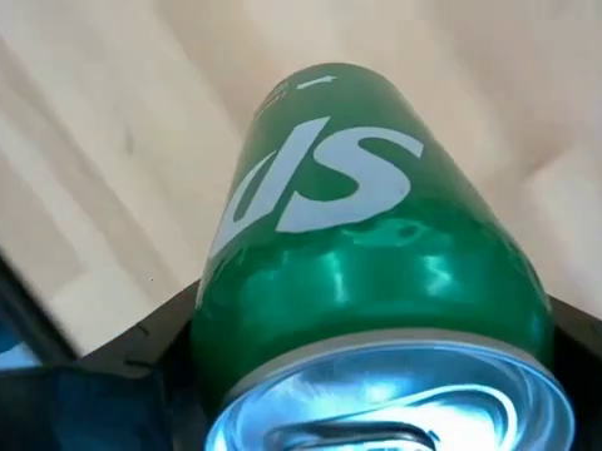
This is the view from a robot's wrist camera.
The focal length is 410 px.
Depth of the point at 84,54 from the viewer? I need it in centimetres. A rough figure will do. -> Depth: 26 centimetres.
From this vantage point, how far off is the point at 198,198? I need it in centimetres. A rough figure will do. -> Approximately 27 centimetres.
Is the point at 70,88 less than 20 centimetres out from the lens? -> nope
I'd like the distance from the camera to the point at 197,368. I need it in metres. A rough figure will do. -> 0.07 metres.
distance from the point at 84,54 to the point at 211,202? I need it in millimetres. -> About 120 millimetres.
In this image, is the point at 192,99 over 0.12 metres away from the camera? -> yep
